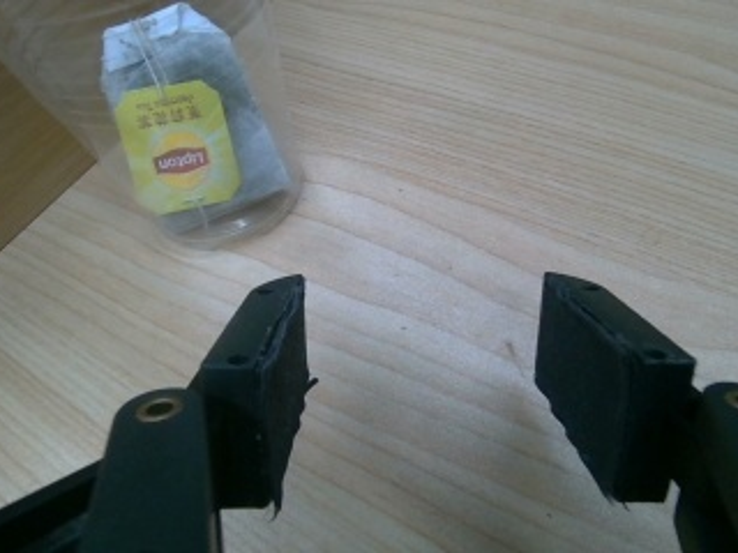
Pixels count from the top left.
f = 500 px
Measured from the camera, the spot at (473, 176) is 154 millimetres away.
The spot at (268, 381) has a depth from the camera of 70 millimetres.
In camera coordinates, the spot at (132, 420) has a depth of 62 millimetres.
Between the spot at (268, 381) and the spot at (312, 95), the distance is 138 millimetres.
Along the camera's viewing axis, the spot at (312, 95) is 182 millimetres out.
The distance of the spot at (358, 478) from the spot at (473, 176) is about 93 millimetres.
The distance separating the spot at (127, 342) and the spot at (487, 321) is roughly 96 millimetres.
